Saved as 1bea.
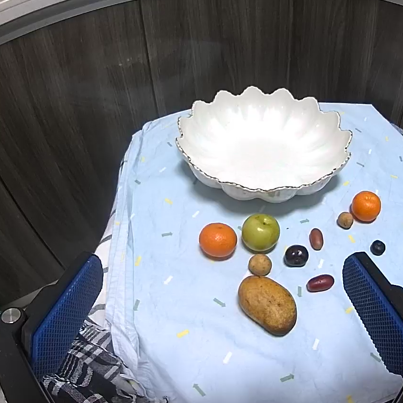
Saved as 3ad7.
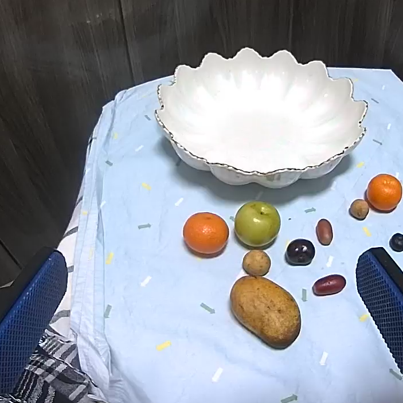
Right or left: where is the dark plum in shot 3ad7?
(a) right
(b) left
a
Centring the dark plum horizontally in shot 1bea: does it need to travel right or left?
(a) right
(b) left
b
